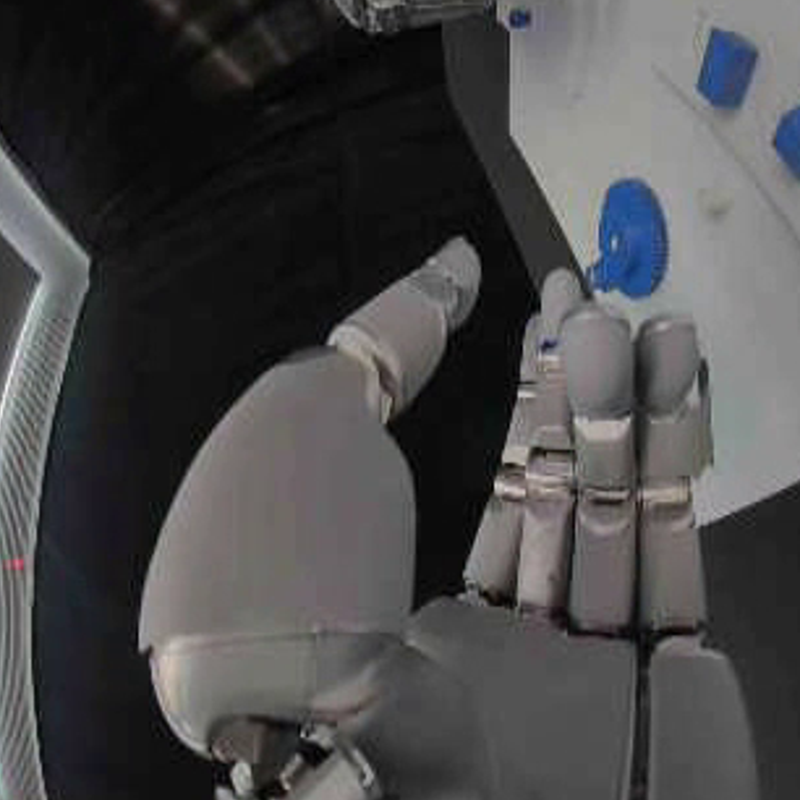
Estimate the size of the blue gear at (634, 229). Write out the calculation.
Physical size ~ 6.0 cm
Endpoints: (623, 295), (643, 182)
Size in the image = sqrt((643 - 623)**2 + (295 - 182)**2) = 115 px
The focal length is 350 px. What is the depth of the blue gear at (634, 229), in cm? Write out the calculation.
Distance = focal length * physical size / size in the image = 350 * 6.0 / 115 = 18.3 cm
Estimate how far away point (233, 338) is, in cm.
88.7
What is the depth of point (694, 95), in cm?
11.5
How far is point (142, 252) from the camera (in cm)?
117.0
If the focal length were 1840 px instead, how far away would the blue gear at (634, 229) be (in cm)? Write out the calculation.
Distance = focal length * physical size / size in the image = 1840 * 6.0 / 115 = 96.0 cm
